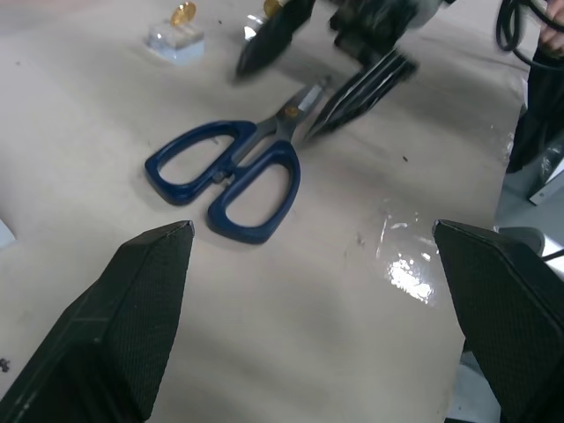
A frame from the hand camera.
> Say how far the spot at pixel (17, 264) is from the spot at pixel (194, 58).
[A] 10.2 cm
[B] 18.6 cm
[C] 34.0 cm
B
> Depth to the spot at pixel (179, 198), please.
[A] 18.3 cm
[B] 8.6 cm
A
> Tell me how far into the scene the spot at pixel (6, 158) sits, measured from the camera.
[A] 18.3 cm
[B] 13.0 cm
A
> How distant is the spot at pixel (6, 158) from the spot at pixel (322, 354)?
[A] 19.1 cm
[B] 9.9 cm
[C] 5.1 cm
A
> Is the spot at pixel (144, 257) less than 5 cm out from the lens?
[A] No
[B] Yes
A
> What is the distance between the camera and the spot at pixel (17, 264)?
[A] 9.6 cm
[B] 15.2 cm
[C] 23.9 cm
B
> From the camera's viewpoint, is the spot at pixel (194, 58) closer in than the spot at pixel (353, 199)?
[A] No
[B] Yes
A
